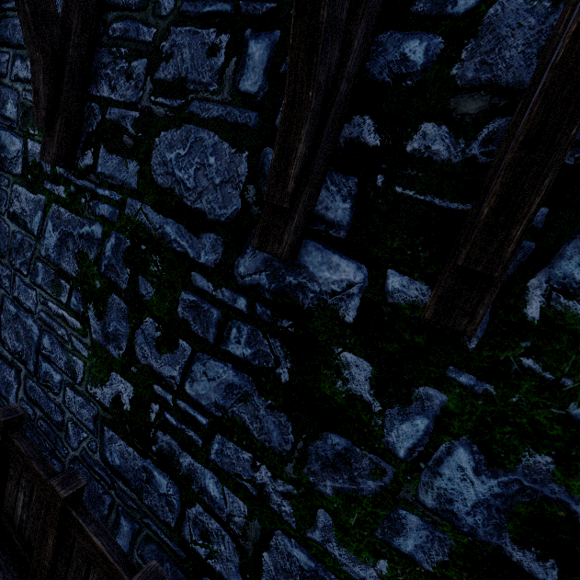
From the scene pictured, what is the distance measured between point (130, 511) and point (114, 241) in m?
2.14

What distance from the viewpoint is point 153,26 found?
201cm

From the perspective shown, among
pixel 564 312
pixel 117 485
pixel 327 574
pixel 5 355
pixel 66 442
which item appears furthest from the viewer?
pixel 5 355

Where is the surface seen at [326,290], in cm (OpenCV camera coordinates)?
(19, 1, 154)

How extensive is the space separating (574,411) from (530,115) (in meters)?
1.08

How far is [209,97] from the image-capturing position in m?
1.83

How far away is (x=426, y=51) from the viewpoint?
129 centimetres

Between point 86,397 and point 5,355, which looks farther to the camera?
point 5,355

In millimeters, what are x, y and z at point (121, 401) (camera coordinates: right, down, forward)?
(-1329, 880, 2332)

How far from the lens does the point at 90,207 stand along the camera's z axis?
241cm

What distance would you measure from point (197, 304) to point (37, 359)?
2.17 metres

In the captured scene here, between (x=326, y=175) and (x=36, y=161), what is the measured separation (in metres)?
2.89

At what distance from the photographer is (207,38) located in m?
1.82

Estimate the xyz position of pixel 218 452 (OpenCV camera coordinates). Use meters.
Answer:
(-0.46, 1.06, 1.91)

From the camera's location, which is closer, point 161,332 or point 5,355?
point 161,332

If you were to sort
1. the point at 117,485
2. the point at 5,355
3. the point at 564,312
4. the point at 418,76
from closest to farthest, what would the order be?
1. the point at 564,312
2. the point at 418,76
3. the point at 117,485
4. the point at 5,355

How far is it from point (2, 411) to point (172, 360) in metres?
1.80

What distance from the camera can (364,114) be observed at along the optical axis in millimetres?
1420

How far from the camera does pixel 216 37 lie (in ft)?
5.86

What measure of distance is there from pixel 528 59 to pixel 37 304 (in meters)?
3.91

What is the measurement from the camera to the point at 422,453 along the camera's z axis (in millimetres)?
1364

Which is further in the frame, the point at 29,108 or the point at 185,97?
the point at 29,108

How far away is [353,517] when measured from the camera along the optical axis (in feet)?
5.00
